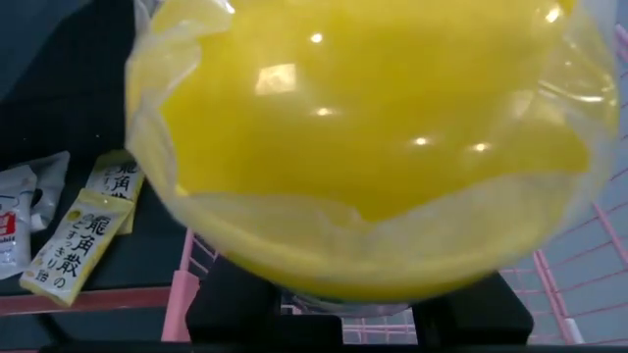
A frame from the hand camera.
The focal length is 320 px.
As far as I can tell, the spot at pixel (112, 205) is 0.605 m from the camera.
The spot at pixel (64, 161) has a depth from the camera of 0.692 m.
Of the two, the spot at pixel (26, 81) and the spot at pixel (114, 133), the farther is the spot at pixel (114, 133).
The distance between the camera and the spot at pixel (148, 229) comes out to 0.588 m.
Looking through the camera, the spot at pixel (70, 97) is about 0.577 m away.
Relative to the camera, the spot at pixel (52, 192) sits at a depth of 0.651 m.
